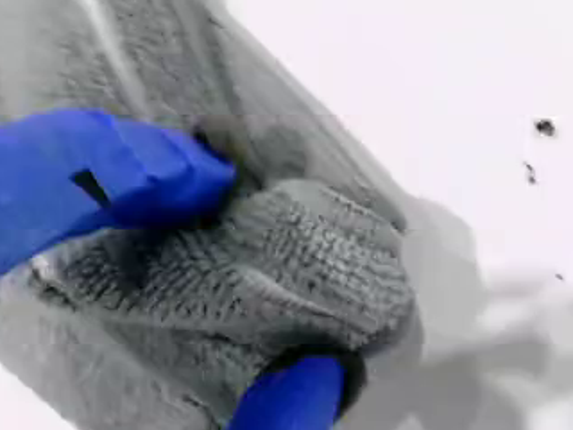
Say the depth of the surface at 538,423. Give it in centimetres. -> 15.8 cm
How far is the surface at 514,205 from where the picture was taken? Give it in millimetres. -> 147 mm
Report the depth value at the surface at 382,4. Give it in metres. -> 0.146 m
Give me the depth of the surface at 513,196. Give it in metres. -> 0.147 m
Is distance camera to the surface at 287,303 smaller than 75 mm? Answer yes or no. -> no
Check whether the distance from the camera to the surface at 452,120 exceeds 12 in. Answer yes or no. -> no
